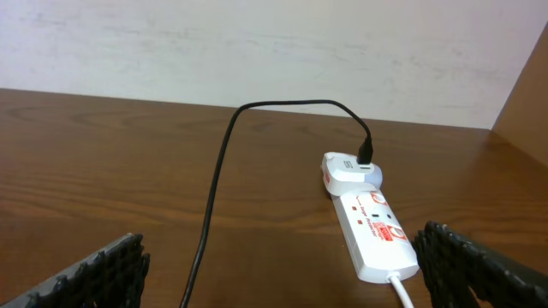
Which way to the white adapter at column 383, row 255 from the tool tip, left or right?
right

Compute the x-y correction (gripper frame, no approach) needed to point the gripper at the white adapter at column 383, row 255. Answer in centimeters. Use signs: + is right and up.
(10.9, -13.4)

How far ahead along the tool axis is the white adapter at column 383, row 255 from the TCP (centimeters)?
13.5

